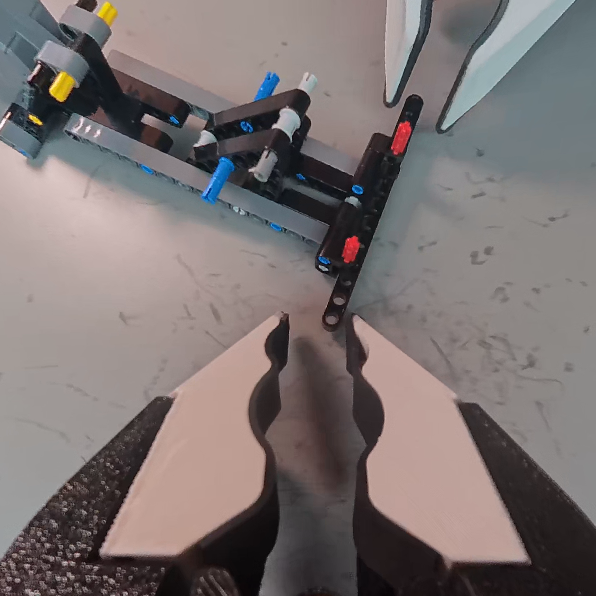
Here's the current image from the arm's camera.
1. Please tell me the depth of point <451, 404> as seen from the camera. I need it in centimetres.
8.9
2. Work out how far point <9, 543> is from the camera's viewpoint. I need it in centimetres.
14.2
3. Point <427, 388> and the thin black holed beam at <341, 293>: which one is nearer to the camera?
point <427, 388>
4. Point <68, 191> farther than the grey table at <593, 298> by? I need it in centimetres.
4.2
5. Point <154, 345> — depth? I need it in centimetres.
16.5
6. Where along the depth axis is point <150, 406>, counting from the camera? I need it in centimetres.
9.3
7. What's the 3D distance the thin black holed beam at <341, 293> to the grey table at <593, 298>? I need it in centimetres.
9.8
